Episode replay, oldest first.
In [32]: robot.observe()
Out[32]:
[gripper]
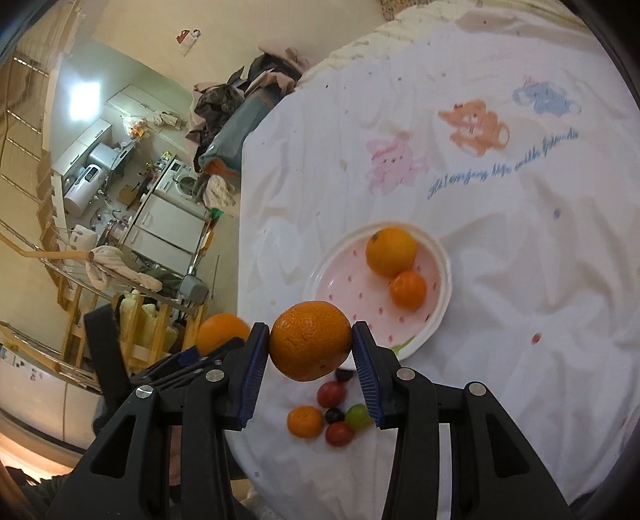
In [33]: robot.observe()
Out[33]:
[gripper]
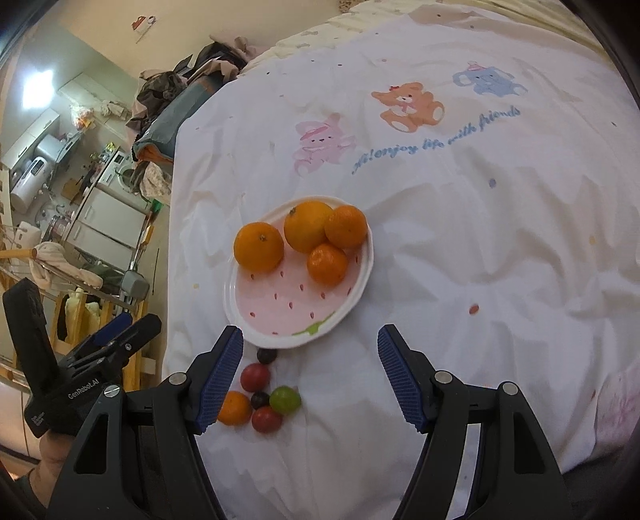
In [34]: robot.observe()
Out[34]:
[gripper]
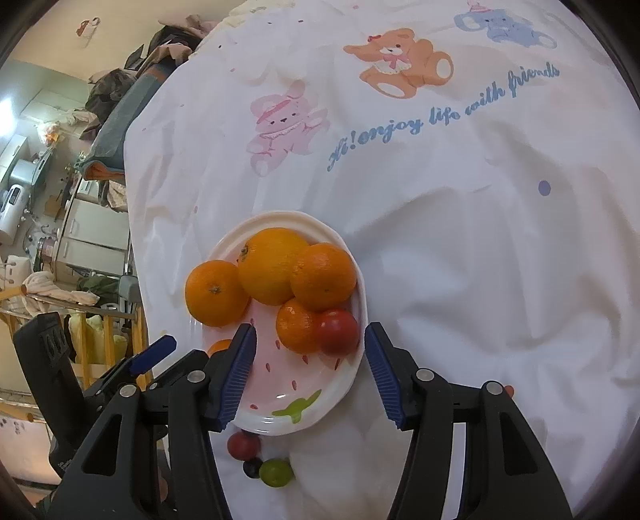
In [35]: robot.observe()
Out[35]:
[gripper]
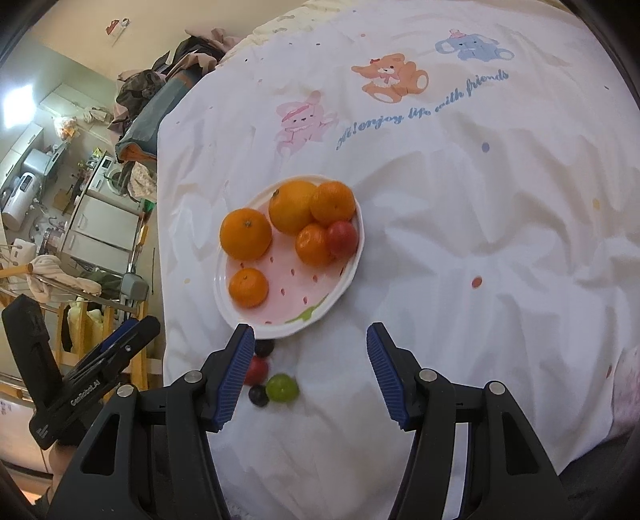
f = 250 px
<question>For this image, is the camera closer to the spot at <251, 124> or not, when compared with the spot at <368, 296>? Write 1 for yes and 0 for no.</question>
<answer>0</answer>
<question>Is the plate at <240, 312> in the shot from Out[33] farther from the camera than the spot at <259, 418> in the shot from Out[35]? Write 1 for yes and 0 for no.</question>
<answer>1</answer>
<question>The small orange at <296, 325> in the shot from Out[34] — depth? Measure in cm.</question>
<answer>16.7</answer>
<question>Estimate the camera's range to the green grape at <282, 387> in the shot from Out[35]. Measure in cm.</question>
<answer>21.0</answer>
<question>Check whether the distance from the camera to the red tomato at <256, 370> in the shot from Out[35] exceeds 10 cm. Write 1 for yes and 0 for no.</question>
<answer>1</answer>
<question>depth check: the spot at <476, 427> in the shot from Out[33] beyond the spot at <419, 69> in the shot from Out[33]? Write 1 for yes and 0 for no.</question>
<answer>0</answer>
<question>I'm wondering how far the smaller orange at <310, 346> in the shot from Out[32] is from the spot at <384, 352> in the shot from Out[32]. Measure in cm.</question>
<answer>3.4</answer>
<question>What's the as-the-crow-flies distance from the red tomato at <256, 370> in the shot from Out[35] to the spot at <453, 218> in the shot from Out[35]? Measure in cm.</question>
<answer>24.1</answer>
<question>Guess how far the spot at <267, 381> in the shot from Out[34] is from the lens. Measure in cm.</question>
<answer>20.7</answer>
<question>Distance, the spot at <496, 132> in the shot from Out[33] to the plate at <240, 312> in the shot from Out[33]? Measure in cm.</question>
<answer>39.1</answer>
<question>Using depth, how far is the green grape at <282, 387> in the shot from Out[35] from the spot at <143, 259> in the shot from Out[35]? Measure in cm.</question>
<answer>229.4</answer>
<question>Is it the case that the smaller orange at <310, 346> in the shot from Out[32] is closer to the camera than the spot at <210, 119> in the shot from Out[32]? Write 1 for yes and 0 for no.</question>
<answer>1</answer>
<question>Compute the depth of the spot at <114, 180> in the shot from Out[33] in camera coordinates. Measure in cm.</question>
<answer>194.9</answer>
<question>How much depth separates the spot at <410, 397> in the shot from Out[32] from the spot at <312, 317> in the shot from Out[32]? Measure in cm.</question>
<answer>5.0</answer>
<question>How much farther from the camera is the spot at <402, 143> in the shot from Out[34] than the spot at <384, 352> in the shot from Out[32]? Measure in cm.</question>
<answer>7.2</answer>
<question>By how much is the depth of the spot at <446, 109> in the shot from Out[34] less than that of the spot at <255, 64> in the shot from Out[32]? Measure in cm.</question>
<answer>86.4</answer>
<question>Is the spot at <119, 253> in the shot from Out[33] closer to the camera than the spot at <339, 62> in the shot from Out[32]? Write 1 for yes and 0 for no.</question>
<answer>0</answer>
